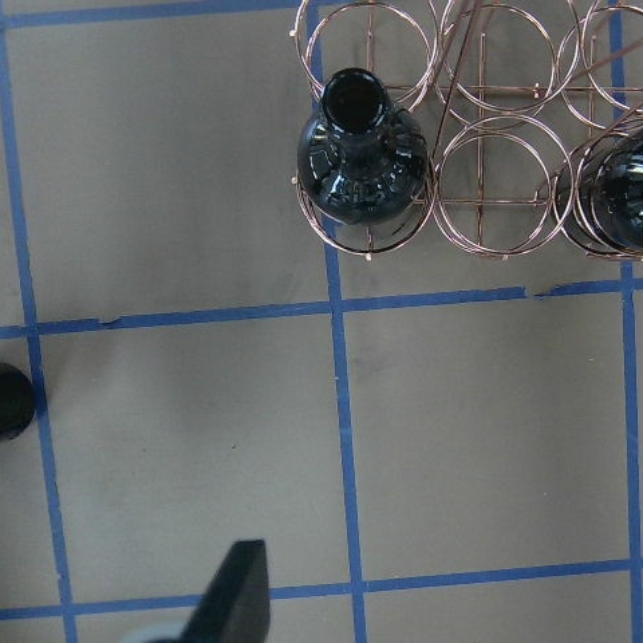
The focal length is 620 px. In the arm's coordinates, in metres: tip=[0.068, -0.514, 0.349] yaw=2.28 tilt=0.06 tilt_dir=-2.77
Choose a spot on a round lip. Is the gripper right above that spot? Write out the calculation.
Round lip: pixel (359, 79)
Spot straight below the gripper: (414, 376)
Error right in the image ≈ -0.027 m
Error up in the image ≈ 0.150 m
Image right, in the arm's axes = (cos(yaw), sin(yaw)) = (cos(2.28), sin(2.28)) = (-0.651, 0.759)
Image up, in the arm's axes = (-sin(yaw), cos(yaw)) = (-0.759, -0.651)
Move = error right × image right + error up × image up = -0.027 × (-0.651, 0.759) + 0.150 × (-0.759, -0.651) = (-0.096, -0.118) m
Goal = tip + move = (0.068, -0.514) + (-0.096, -0.118) = (-0.028, -0.632) m
Length of the move = √((-0.096)² + (-0.118)²) = 0.152 m
Lined up (within 0.02 m)? 0.152 ≥ 0.02, so no
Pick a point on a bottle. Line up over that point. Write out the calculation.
Bottle: pixel (363, 146)
Spot straight below the gripper: (414, 376)
Error right in the image ≈ -0.027 m
Error up in the image ≈ 0.130 m
Image right, in the arm's axes = (cos(yaw), sin(yaw)) = (cos(2.28), sin(2.28)) = (-0.651, 0.759)
Image up, in the arm's axes = (-sin(yaw), cos(yaw)) = (-0.759, -0.651)
Move = error right × image right + error up × image up = -0.027 × (-0.651, 0.759) + 0.130 × (-0.759, -0.651) = (-0.081, -0.105) m
Goal = tip + move = (0.068, -0.514) + (-0.081, -0.105) = (-0.013, -0.619) m
Length of the move = √((-0.081)² + (-0.105)²) = 0.133 m
Lined up to begin with (within 0.02 m)? 0.133 ≥ 0.02, so no
